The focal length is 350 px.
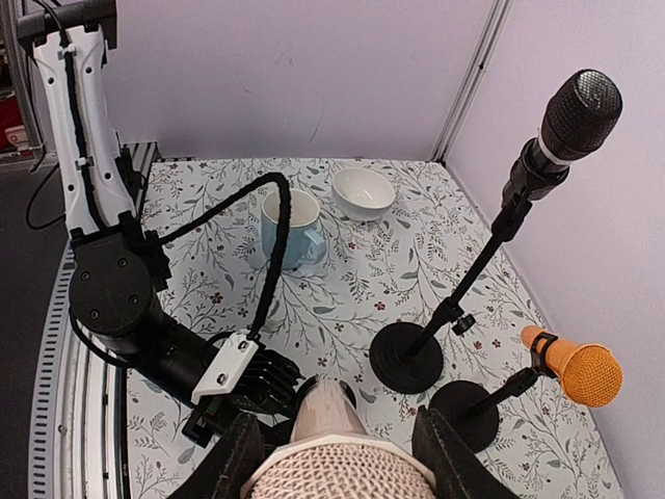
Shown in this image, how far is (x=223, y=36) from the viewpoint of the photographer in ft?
1.934

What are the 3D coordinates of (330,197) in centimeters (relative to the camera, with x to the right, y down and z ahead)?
(-0.6, -9.9, 70.0)

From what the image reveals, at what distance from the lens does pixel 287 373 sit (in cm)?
19.2

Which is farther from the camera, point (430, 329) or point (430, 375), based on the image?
point (430, 375)

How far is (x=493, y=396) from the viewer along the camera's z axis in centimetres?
37.1

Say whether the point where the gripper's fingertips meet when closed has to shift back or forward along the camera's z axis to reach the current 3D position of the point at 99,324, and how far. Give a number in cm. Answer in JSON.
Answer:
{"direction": "forward", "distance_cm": 8.2}

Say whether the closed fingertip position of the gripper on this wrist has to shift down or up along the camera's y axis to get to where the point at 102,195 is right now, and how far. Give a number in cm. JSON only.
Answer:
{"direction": "up", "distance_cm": 9.4}

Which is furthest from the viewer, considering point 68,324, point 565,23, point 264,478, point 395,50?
point 395,50

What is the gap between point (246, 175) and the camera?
2.289ft

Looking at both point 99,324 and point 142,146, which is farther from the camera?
point 142,146

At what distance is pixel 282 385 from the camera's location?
7.34 inches

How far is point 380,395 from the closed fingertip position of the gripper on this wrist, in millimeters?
387

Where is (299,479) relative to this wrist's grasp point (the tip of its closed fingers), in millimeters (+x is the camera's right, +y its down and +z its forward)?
(-8, -4, -31)

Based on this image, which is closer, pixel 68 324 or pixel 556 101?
pixel 556 101

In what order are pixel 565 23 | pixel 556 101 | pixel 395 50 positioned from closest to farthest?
1. pixel 556 101
2. pixel 565 23
3. pixel 395 50

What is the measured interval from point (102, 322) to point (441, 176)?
807 mm

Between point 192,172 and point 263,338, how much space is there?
1.291 ft

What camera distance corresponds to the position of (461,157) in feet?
2.791

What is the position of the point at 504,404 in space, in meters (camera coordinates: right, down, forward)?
(0.260, 0.241, 0.462)

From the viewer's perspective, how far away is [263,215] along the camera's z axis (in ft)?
1.564

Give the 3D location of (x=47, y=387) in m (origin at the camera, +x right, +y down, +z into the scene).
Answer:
(-0.381, 0.186, 0.338)

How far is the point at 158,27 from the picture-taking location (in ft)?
1.754

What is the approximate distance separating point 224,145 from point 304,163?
20.1cm

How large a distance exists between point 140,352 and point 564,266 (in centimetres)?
66.6

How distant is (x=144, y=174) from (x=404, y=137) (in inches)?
24.92

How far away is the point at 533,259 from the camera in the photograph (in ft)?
2.103

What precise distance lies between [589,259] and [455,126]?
1.629 ft
